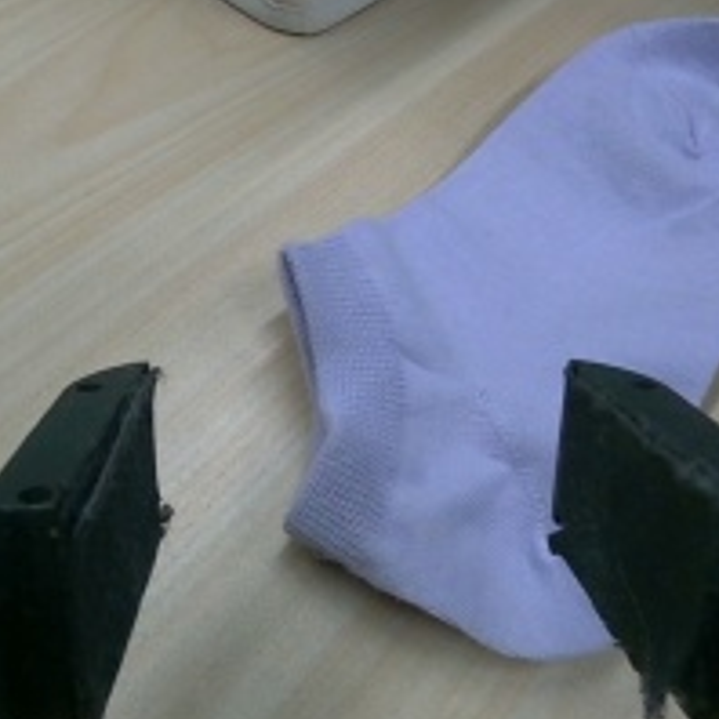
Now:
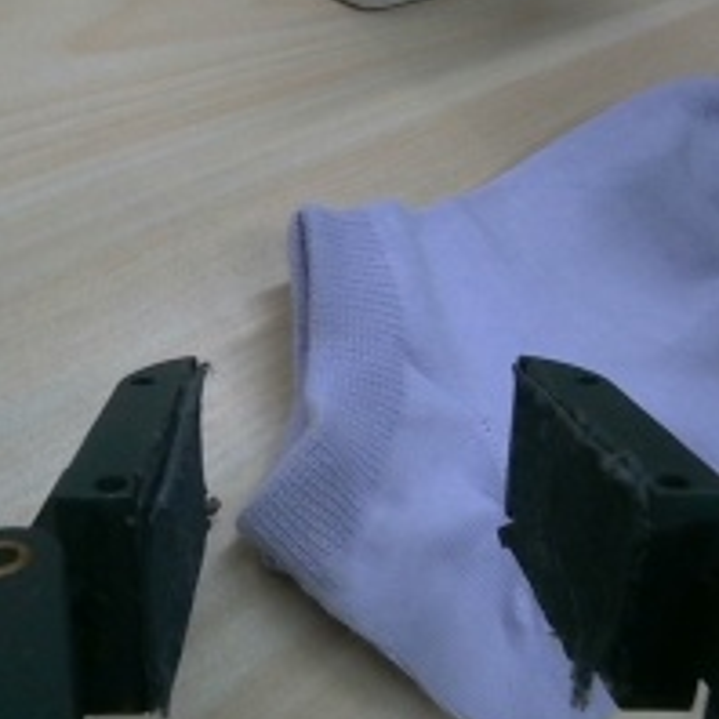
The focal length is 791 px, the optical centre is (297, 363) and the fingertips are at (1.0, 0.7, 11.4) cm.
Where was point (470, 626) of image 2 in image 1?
[500, 573]
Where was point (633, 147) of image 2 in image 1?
[579, 106]
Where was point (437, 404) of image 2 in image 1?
[437, 389]
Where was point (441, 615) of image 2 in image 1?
[473, 570]
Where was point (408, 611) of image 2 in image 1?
[443, 573]
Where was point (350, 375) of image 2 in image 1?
[355, 382]
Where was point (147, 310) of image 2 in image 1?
[173, 361]
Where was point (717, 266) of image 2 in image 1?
[677, 201]
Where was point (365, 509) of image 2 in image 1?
[388, 494]
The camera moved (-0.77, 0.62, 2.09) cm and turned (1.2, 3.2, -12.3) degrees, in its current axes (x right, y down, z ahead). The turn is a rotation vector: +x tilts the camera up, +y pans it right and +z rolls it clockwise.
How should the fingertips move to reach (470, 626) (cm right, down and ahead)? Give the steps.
Match in image 1: (500, 573)
Lens distortion: small
Without the rotation = (500, 573) rotated by (-1.2, -3.2, 12.3) degrees = (404, 622)
Parallax in x = 404 - 470 = -66 px
Pixels from centre = 404 - 297 = 107 px
Depth = (focal length * move right - pixels from centre * move ahead) / parallax = (791 * (-0.77) - 107 * 2.09) / (-66) = (-609.07 - 223.63) / (-66) = -832.7 / (-66) = 12.6 cm
Right of the camera = (x - centre x) * depth / focal length = (470 - 297) * 12.6 / 791 = 2.8 cm
Down from the camera = (y - centre y) * depth / focal length = (626 - 363) * 12.6 / 791 = 4.2 cm
From the fingertips = (right, down, depth) - fingertips = (2.8, 4.2, 12.6) - (1.0, 0.7, 11.4) = (1.8, 3.5, 1.2) cm
Between the fingers? no
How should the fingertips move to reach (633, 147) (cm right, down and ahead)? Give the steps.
Match in image 1: (579, 106)
Lens distortion: small
Without the rotation = (579, 106) rotated by (-1.2, -3.2, 12.3) degrees = (574, 188)
Parallax in x = 574 - 633 = -59 px
Pixels from centre = 574 - 297 = 277 px
Depth = (focal length * move right - pixels from centre * move ahead) / parallax = (791 * (-0.77) - 277 * 2.09) / (-59) = (-609.07 - 578.93) / (-59) = -1188 / (-59) = 20.1 cm
Right of the camera = (x - centre x) * depth / focal length = (633 - 297) * 20.1 / 791 = 8.5 cm
Down from the camera = (y - centre y) * depth / focal length = (147 - 363) * 20.1 / 791 = -5.5 cm
From the fingertips = (right, down, depth) - fingertips = (8.5, -5.5, 20.1) - (1.0, 0.7, 11.4) = (7.5, -6.2, 8.7) cm
Between the fingers? no
